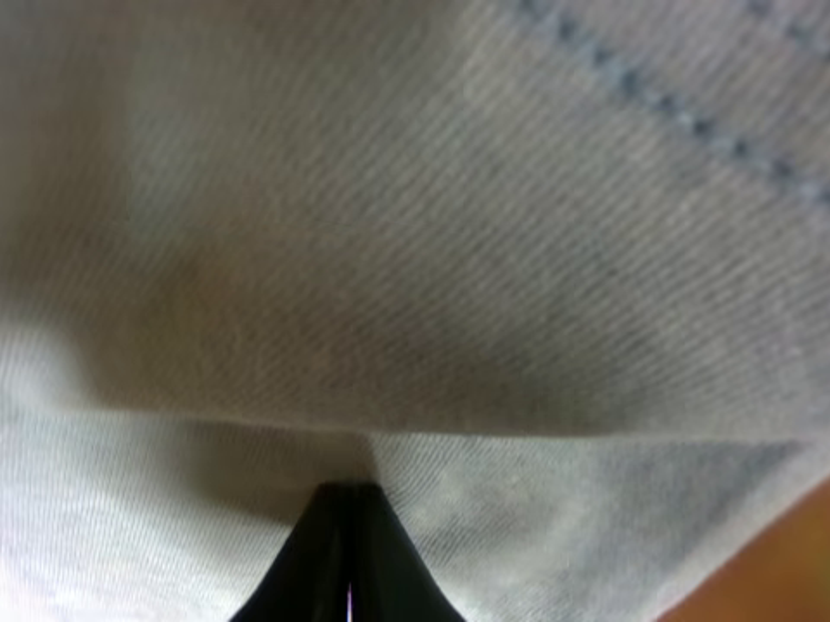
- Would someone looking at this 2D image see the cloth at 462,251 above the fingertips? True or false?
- True.
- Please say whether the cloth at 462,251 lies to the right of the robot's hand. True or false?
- True.
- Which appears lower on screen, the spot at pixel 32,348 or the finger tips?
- The finger tips.
